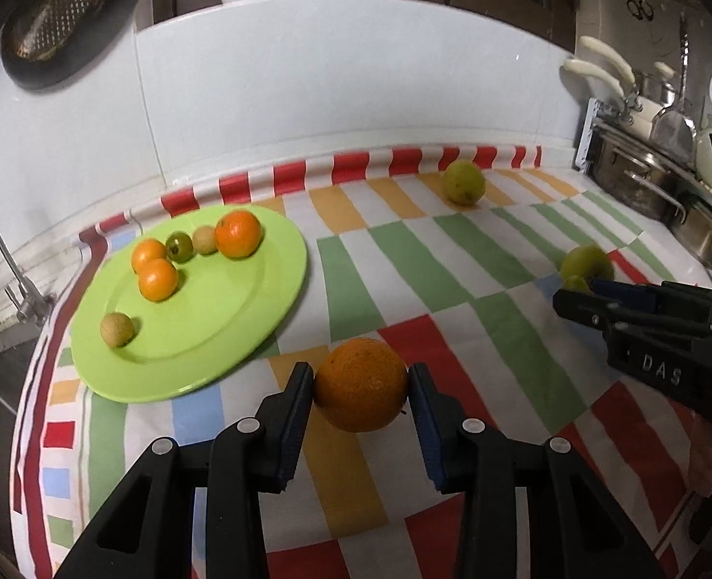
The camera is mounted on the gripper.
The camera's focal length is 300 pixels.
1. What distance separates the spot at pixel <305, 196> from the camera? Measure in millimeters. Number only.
334
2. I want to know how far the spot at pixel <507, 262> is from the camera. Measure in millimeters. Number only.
238
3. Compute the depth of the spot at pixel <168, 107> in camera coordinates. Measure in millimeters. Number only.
237
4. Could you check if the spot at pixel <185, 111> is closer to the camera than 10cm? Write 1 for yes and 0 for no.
0
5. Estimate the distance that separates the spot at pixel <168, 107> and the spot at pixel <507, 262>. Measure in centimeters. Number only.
39
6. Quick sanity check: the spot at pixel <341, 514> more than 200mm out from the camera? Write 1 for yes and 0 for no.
0
